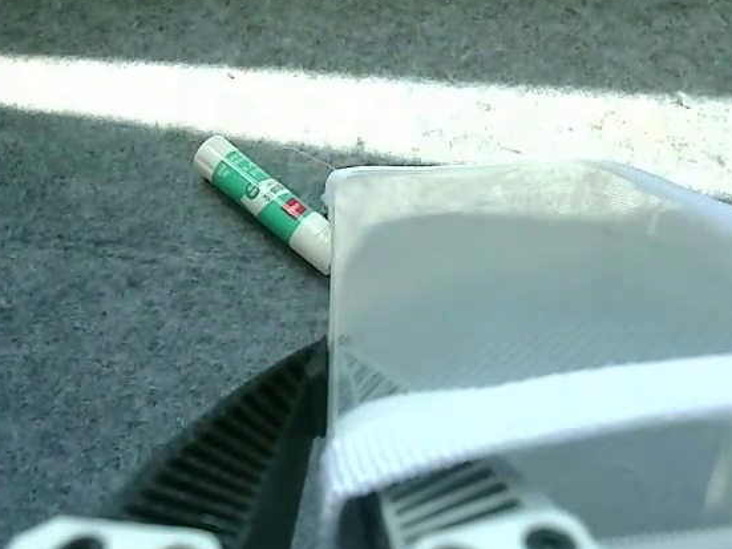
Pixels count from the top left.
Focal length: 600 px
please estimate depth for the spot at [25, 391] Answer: 26.8 cm.
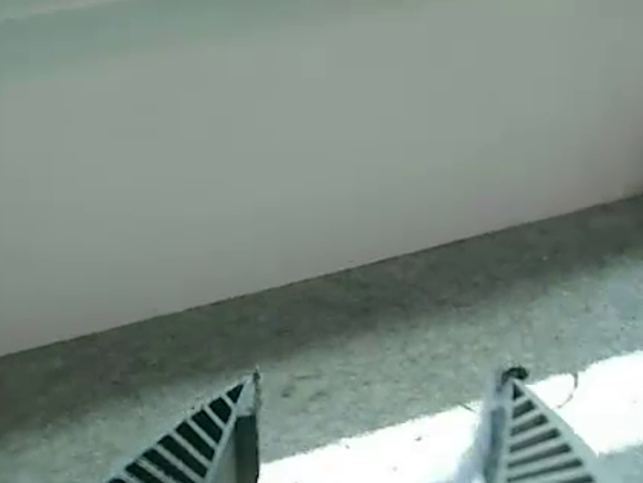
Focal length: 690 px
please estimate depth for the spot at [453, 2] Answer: 53.6 cm.
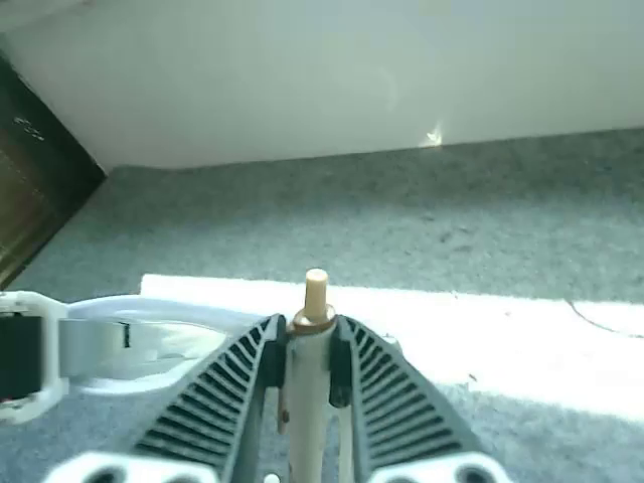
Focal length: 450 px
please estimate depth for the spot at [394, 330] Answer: 36.5 cm.
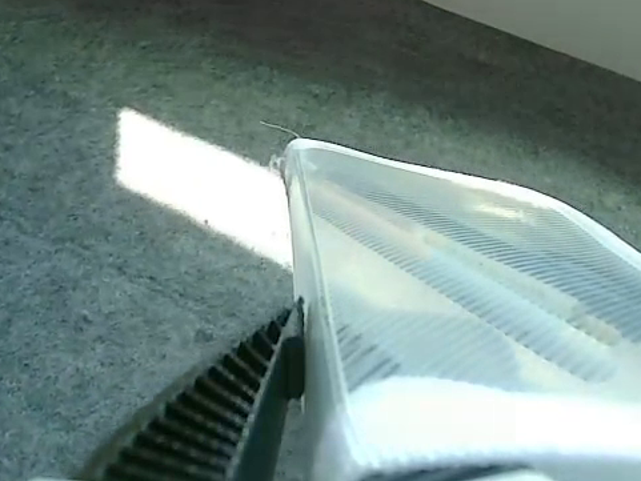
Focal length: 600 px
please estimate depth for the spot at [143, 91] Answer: 38.8 cm.
